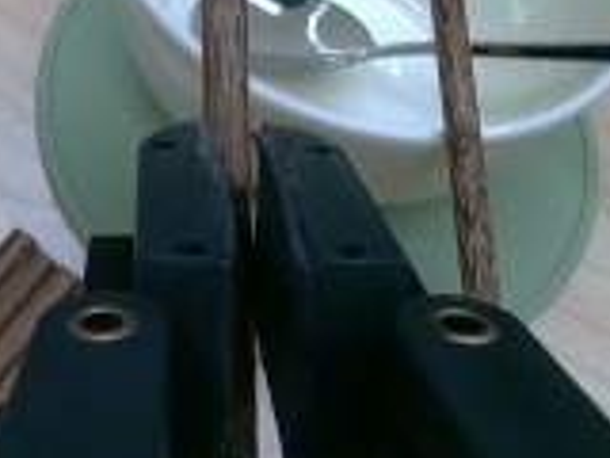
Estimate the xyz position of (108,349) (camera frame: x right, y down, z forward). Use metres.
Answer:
(-0.017, 0.010, 0.069)

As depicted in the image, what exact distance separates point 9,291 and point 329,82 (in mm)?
99

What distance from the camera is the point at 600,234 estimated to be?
245 mm

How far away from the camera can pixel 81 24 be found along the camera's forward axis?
0.762 ft

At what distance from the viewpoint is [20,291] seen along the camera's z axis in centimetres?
18.9

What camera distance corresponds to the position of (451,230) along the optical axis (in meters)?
0.227

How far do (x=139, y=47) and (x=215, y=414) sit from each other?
0.117 m

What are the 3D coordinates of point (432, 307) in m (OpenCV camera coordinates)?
(0.011, 0.007, 0.079)

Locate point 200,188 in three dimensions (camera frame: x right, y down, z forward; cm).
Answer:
(-1.2, -0.4, 9.1)

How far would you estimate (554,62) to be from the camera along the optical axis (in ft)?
0.671

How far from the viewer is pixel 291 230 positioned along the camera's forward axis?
86 millimetres

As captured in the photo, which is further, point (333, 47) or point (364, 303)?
point (333, 47)

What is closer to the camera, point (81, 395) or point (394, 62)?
point (81, 395)

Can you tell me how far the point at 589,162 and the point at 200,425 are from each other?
0.644ft

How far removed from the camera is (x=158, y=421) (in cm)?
6.2

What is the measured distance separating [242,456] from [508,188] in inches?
6.61

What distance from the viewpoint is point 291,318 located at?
0.273ft

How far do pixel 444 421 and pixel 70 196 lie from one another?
158 mm

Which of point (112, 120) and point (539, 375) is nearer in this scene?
point (539, 375)

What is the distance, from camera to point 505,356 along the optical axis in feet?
0.238

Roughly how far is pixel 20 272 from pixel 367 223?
5.06 inches
